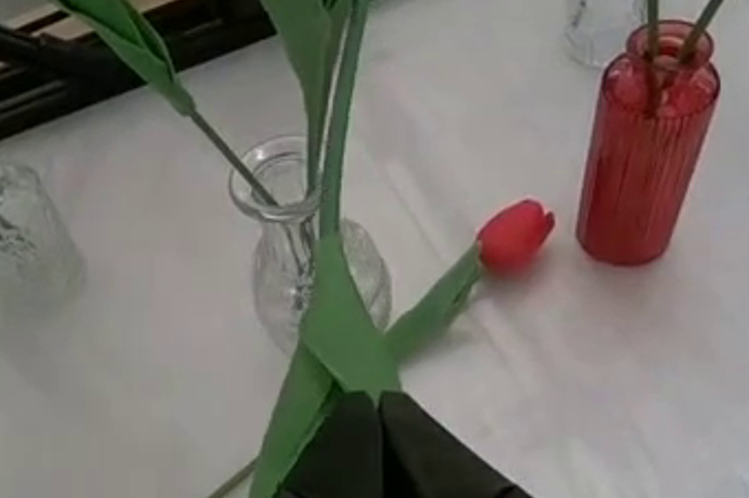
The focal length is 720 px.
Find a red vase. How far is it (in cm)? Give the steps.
Pixel: (657, 104)
Endpoints: (594, 129), (697, 155)
Size in the image = √((697 - 594)² + (155 - 129)²) = 106 px
True size ≈ 4.9 cm
Distance = focal length · true size / size in the image = 720 · 4.9 / 106 = 33.3 cm
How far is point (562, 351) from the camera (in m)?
0.392
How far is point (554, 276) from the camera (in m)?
0.419
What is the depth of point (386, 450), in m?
0.085
